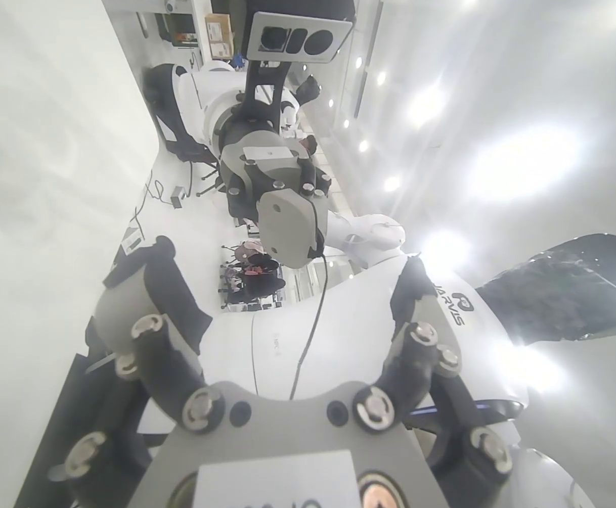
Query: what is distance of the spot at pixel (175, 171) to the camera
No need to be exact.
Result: About 237 cm
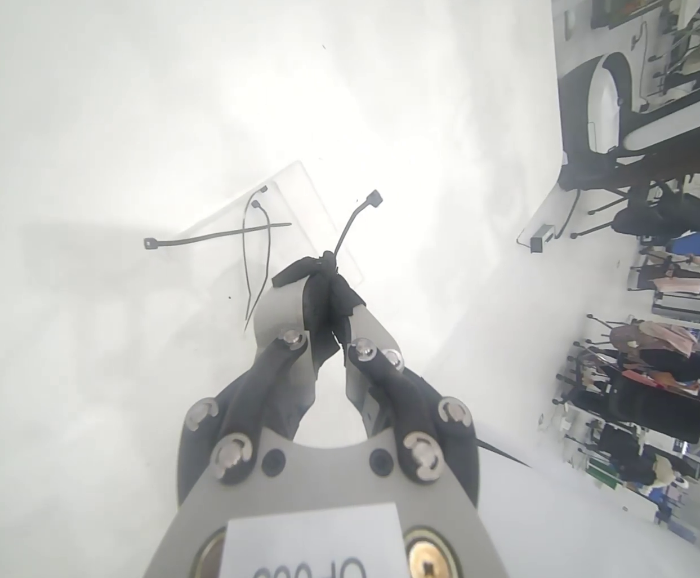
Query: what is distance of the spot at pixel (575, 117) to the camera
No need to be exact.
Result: About 168 cm
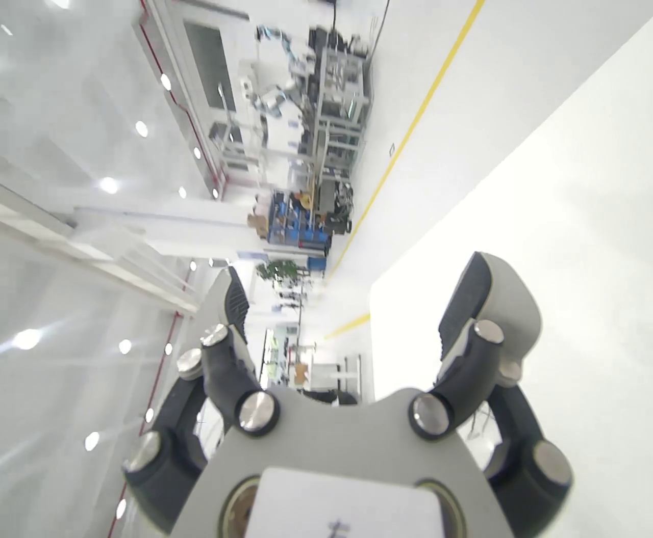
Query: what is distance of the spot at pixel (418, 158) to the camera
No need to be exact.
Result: About 203 cm
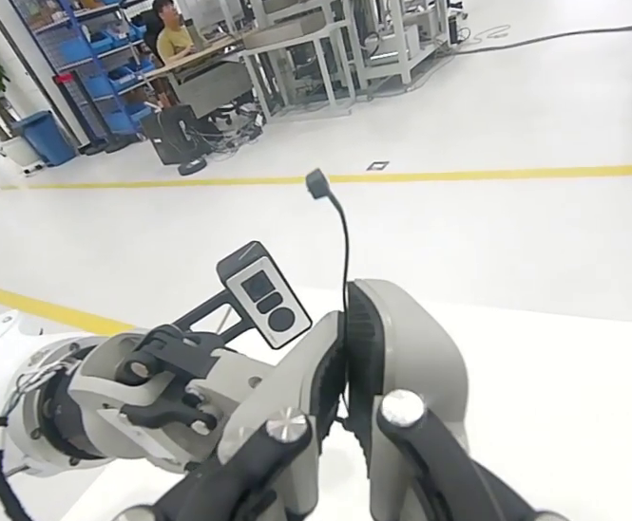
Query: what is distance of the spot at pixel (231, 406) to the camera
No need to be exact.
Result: About 16 cm
